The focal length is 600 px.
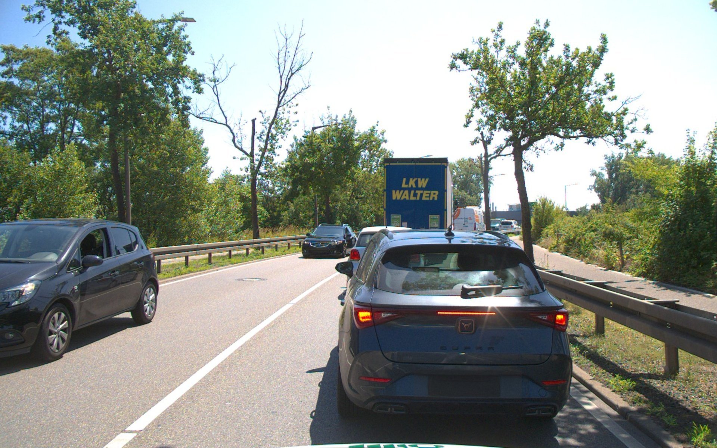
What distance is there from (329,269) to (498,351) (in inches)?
626

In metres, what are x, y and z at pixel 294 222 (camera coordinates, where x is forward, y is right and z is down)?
(52.14, -6.08, 0.18)

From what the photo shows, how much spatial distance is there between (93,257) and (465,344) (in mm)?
5481

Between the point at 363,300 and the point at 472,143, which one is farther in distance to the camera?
the point at 472,143

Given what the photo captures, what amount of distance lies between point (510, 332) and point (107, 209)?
28777 millimetres

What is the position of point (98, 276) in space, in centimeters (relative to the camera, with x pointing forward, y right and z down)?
(745, -329, 66)

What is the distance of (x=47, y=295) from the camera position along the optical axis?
667 cm

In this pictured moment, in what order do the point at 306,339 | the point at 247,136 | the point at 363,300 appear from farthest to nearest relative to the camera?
the point at 247,136, the point at 306,339, the point at 363,300

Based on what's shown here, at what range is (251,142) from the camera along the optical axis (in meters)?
28.4

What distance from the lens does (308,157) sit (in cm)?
3714

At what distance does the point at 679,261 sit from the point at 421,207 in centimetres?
1187

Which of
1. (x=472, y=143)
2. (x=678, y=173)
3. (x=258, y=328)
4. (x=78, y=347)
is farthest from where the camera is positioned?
(x=472, y=143)

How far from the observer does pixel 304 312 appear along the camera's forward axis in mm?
10483

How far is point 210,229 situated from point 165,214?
407 cm

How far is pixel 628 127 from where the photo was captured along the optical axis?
16.2 meters

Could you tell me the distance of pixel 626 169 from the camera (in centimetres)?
1987

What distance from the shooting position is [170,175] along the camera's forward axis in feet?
94.3

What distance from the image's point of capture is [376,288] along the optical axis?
4293 millimetres

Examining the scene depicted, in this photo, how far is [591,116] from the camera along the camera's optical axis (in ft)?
45.9

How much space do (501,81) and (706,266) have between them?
5905 mm

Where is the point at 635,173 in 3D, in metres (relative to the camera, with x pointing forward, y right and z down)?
(19.57, 8.81, -1.46)

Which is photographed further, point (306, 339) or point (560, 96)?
point (560, 96)

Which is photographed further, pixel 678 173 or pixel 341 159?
pixel 341 159
